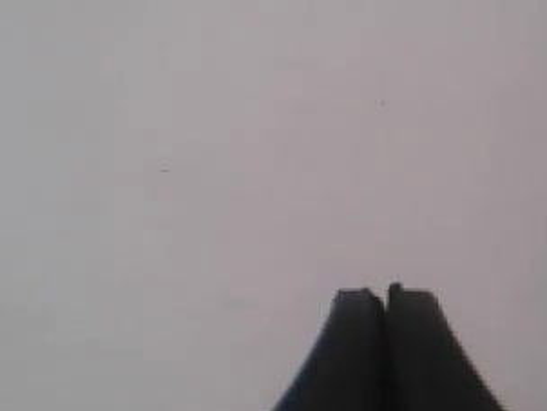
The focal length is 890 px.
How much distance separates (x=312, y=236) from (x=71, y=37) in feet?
0.522

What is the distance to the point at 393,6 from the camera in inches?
14.70

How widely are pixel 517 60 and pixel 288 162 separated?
0.331ft

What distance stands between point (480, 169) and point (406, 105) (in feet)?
0.141

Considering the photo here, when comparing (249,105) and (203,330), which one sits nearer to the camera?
(203,330)

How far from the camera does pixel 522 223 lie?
0.922ft

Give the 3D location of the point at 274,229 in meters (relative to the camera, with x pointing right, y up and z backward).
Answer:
(0.000, -0.008, -0.294)

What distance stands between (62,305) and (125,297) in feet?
0.063

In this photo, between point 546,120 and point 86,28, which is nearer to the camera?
point 546,120

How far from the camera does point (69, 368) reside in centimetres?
26.9

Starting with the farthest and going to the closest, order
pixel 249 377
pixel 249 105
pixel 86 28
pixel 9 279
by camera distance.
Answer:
1. pixel 86 28
2. pixel 249 105
3. pixel 9 279
4. pixel 249 377

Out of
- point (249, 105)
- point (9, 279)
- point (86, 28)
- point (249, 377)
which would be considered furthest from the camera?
point (86, 28)

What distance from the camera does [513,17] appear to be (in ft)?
1.169

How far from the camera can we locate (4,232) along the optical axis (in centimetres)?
31.0

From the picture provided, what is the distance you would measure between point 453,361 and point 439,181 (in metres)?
0.210

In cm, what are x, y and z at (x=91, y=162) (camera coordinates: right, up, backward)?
(-6.5, 1.6, -32.9)

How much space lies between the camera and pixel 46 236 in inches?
12.07

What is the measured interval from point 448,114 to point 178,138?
99mm

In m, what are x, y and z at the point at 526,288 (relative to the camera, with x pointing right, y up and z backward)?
(0.075, -0.025, -0.264)

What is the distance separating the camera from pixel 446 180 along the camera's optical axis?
0.980 feet

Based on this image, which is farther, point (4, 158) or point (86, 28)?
point (86, 28)

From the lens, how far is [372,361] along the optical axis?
9.7 centimetres

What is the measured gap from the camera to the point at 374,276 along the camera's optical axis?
27.5 centimetres
